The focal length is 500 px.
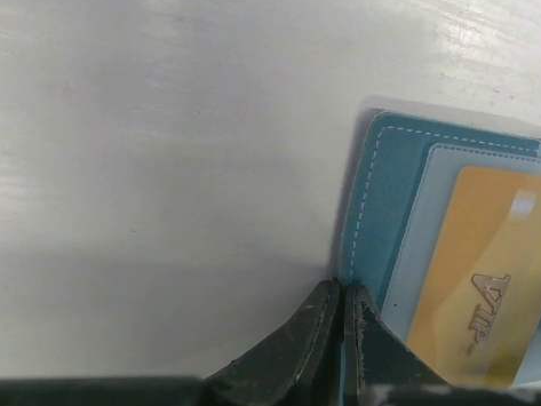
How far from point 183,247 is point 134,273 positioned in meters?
0.01

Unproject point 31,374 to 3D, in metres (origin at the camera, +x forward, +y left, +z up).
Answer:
(0.130, 0.057, -0.042)

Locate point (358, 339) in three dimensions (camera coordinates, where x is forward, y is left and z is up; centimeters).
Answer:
(9.4, -1.7, -2.7)

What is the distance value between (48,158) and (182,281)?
42mm

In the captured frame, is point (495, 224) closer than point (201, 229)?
No

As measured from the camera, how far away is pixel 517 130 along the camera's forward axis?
0.15 metres

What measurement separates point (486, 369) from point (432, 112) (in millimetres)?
102

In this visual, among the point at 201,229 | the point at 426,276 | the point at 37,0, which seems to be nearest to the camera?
the point at 37,0

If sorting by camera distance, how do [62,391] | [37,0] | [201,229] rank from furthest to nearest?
[201,229], [37,0], [62,391]

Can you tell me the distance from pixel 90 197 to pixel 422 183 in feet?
0.28

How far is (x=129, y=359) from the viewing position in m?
0.14

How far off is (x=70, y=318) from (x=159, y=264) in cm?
2.4

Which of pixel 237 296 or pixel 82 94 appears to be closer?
pixel 82 94

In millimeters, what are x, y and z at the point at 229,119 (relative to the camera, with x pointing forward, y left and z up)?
(124, 9, 20)

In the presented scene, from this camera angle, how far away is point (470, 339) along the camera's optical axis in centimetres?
16.6

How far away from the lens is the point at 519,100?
0.493 feet

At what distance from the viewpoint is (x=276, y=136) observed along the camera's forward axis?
0.13m

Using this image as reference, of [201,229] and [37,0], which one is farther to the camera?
[201,229]

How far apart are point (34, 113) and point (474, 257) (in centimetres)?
12.7

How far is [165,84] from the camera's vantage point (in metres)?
0.12

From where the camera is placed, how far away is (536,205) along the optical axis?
156 mm

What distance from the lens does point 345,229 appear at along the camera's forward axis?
144 millimetres

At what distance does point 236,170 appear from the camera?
12.9 centimetres
